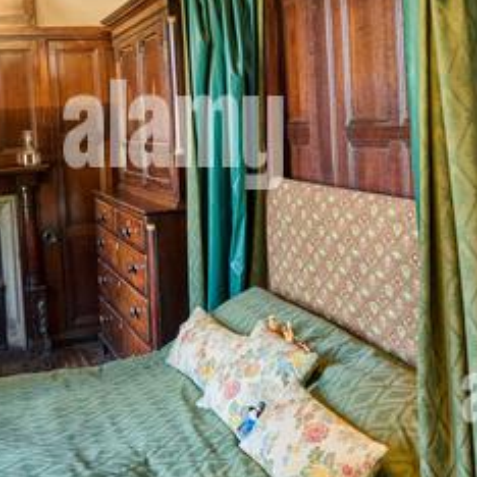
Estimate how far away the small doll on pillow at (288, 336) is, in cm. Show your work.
Endpoints: (266, 319), (311, 350)
Actual size ≈ 19.9 cm
Apparent size = sqrt((311 - 266)^2 + (350 - 319)^2) = 55 px
Focal length ≈ 620 px
Depth = focal length * actual size / apparent size = 620 * 19.9 / 55 = 224.3 cm
